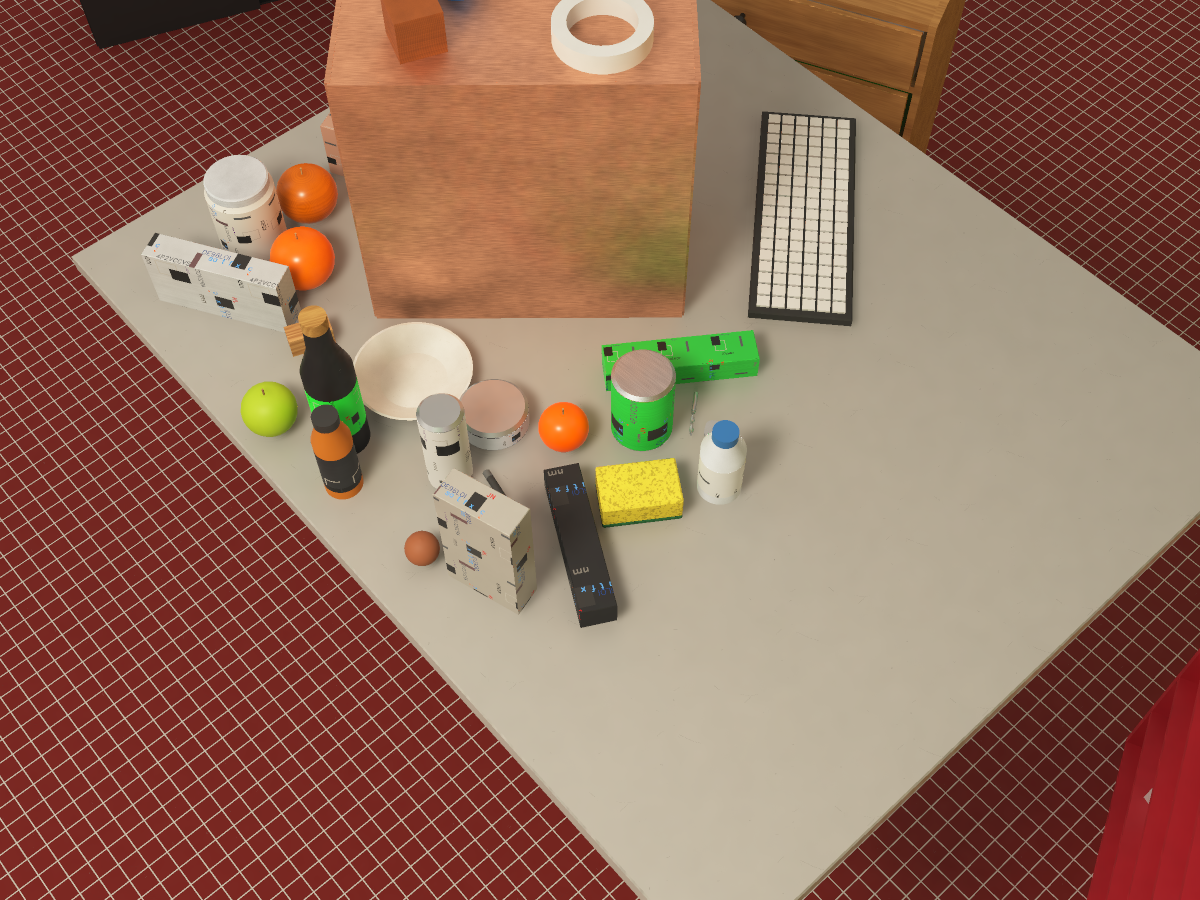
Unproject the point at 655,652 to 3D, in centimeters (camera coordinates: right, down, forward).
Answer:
(6.0, 22.1, 156.0)

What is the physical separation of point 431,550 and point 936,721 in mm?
576

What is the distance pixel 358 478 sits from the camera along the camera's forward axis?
165.5 centimetres

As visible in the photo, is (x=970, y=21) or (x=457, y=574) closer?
(x=457, y=574)

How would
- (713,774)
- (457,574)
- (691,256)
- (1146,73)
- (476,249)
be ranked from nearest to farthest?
(713,774) → (457,574) → (476,249) → (691,256) → (1146,73)

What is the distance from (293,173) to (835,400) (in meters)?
0.752

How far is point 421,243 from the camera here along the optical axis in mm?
1692

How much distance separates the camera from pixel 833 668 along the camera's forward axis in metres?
1.549

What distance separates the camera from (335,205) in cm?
188.6

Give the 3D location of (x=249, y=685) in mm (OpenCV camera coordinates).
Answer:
(-611, 410, 2497)

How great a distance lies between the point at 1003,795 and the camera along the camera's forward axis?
2.384m

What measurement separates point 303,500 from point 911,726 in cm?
73.0

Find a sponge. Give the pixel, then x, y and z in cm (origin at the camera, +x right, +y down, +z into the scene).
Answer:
(639,492), at (4.5, 4.8, 162.6)

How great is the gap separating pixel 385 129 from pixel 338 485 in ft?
1.326

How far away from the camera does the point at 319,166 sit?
1.872 m

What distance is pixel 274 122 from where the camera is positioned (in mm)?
3243

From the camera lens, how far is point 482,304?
5.868 feet

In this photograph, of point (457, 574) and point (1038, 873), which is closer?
point (457, 574)

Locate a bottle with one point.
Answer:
(721, 464)
